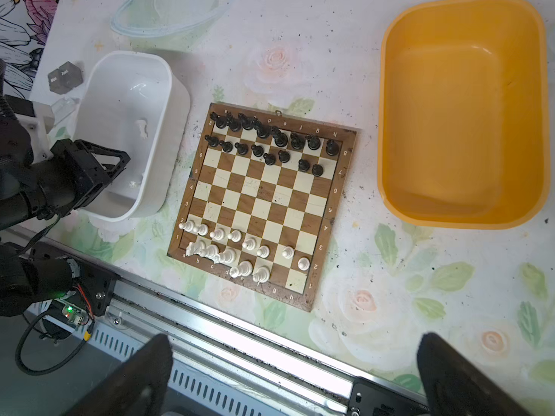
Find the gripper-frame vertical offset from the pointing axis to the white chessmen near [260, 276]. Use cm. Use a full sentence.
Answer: The TCP, moving up or down in the end effector's frame to center on the white chessmen near [260, 276], needs to go 15 cm down.
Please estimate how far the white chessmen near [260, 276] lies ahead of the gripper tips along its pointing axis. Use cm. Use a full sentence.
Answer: Along where the gripper points, the separation between its tips and the white chessmen near [260, 276] is 20 cm.
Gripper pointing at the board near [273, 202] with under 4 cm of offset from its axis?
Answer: Nope
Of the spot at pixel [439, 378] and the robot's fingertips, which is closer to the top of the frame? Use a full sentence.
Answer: The robot's fingertips are nearer the top of the frame than the spot at pixel [439, 378].
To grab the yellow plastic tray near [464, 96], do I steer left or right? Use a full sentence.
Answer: In this image, the yellow plastic tray near [464, 96] sits on the gripper's right.
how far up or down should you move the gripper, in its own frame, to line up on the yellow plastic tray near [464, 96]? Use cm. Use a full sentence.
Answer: The gripper's vertical error to the yellow plastic tray near [464, 96], expressed in its own frame, is 5 cm up.
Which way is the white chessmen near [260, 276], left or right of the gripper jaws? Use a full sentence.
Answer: Aligning the TCP with the white chessmen near [260, 276] requires a shift to the left.
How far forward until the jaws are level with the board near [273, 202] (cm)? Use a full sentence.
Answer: In the gripper's forward direction, the gap from the tips to the board near [273, 202] measures 27 cm.
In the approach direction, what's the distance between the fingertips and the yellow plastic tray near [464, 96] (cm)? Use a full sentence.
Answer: Ignoring sideways offset, the yellow plastic tray near [464, 96] is ahead of the fingertips along the gripper's pointing direction by 29 cm.
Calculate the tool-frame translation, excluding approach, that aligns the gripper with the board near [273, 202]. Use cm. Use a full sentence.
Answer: In gripper coordinates, pointing the fingers straight at the board near [273, 202] calls for a shift of 3 cm left and 8 cm down.
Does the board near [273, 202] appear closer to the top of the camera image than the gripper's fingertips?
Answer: Yep.
